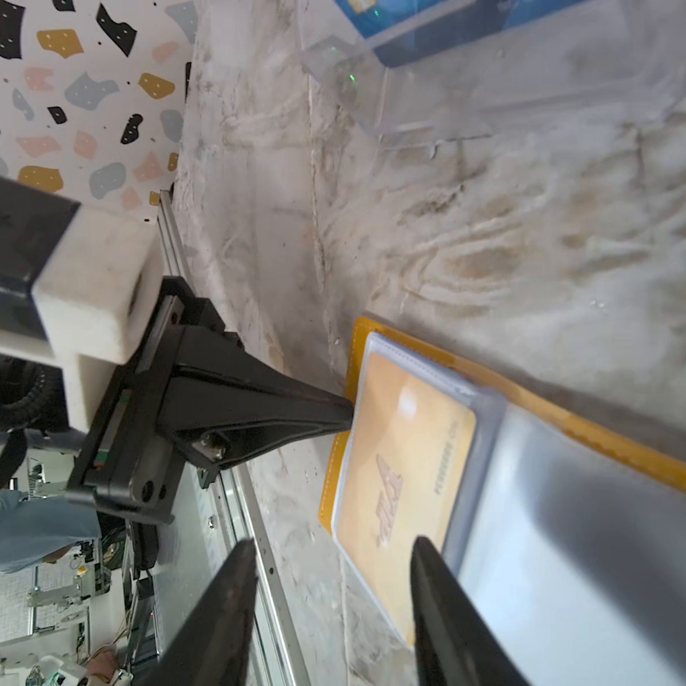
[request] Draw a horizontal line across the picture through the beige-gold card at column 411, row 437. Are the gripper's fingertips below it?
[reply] yes
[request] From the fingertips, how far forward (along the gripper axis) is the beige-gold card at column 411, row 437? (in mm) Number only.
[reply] 47
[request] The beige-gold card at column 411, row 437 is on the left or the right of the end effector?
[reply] right
